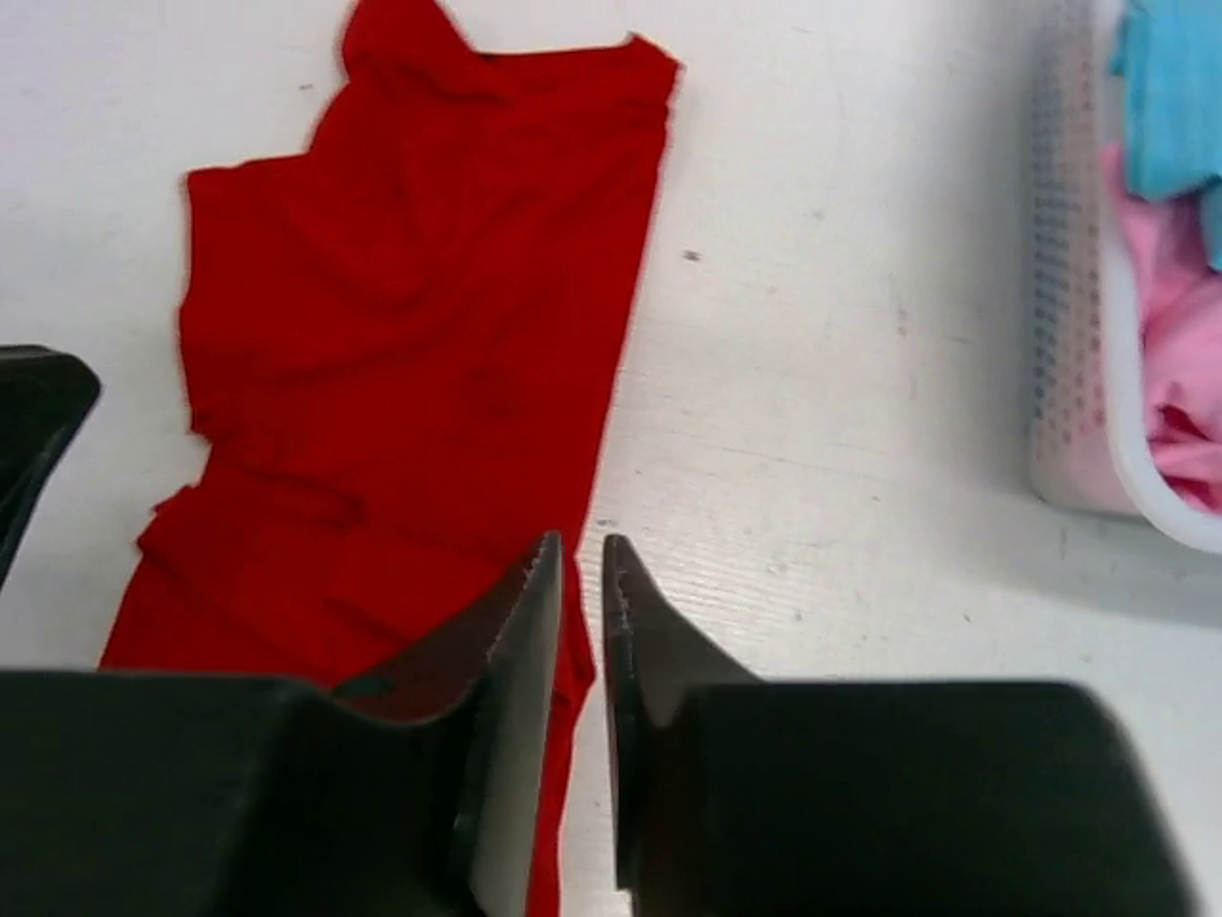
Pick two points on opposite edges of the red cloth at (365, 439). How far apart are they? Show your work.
Actual span ≈ 17.3 cm
Endpoints: (193, 413), (593, 475)
Apparent span = √((593 - 193)² + (475 - 413)²) = 405 px
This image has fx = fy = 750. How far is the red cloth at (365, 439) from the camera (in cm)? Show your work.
Distance from the camera = focal length × actual span / apparent span = 750 × 17.3 / 405 = 32.0 cm
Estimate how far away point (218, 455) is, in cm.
31.7
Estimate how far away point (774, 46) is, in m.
0.408
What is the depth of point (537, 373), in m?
0.334
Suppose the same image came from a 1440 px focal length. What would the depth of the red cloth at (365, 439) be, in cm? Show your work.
Distance from the camera = focal length × actual span / apparent span = 1440 × 17.3 / 405 = 61.5 cm
